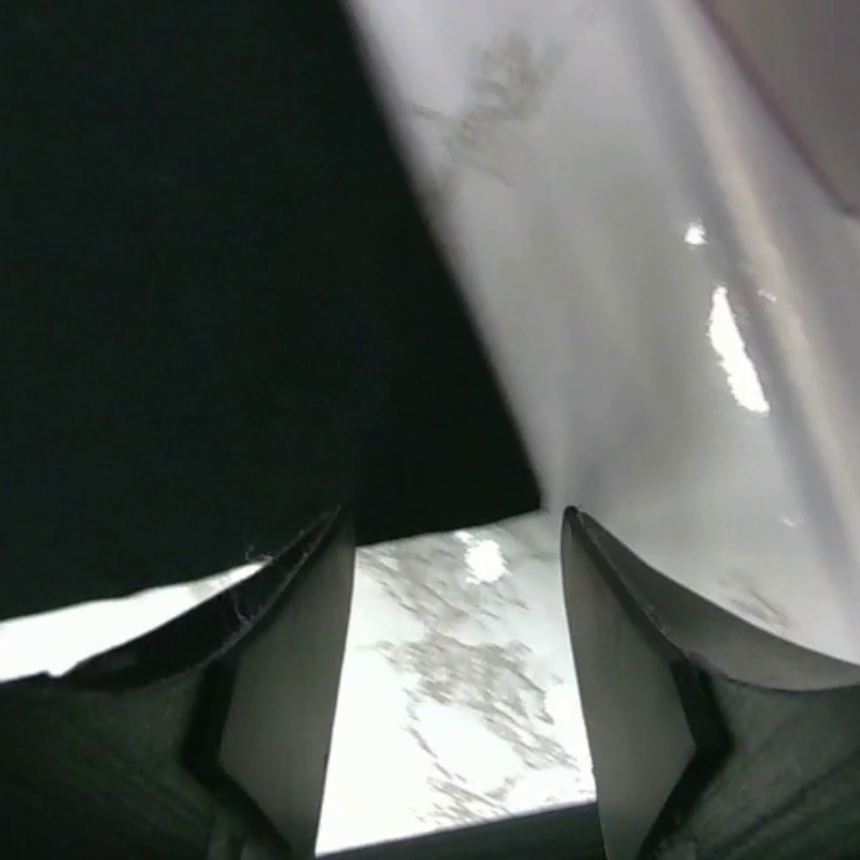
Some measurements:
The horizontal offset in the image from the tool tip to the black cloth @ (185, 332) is 5.8 cm left.
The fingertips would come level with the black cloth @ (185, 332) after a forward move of 3.4 cm.
